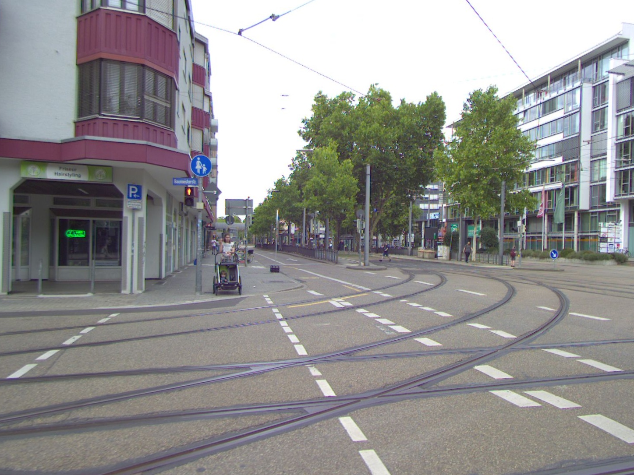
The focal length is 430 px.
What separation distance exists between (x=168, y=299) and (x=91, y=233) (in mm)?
6329

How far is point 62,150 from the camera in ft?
36.1

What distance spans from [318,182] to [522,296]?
23703mm

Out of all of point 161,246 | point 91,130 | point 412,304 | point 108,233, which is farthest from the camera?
point 161,246

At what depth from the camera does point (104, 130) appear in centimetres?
1122

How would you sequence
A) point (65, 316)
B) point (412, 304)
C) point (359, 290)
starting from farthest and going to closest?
point (359, 290), point (412, 304), point (65, 316)

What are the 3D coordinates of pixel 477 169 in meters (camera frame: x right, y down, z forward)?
(14.51, -5.90, 39.30)

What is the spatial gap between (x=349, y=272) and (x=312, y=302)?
33.7ft

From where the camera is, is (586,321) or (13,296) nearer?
(586,321)

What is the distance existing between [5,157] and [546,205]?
65.6 meters

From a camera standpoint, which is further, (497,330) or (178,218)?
(178,218)

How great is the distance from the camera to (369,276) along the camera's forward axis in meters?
18.0

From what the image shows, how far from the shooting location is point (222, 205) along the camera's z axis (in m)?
27.8

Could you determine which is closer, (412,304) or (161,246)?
(412,304)

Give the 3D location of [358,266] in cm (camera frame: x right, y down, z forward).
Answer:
(242, 166, 2520)

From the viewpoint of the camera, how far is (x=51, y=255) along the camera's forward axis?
14.9 m

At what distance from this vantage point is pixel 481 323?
318 inches

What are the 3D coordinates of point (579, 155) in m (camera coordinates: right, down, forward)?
(34.66, -10.37, 57.27)

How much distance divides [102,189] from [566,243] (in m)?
49.1

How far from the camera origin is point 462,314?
934 cm

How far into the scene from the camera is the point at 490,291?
13648 millimetres

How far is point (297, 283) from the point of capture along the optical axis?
48.9 ft

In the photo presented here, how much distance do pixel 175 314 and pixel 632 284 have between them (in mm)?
17769
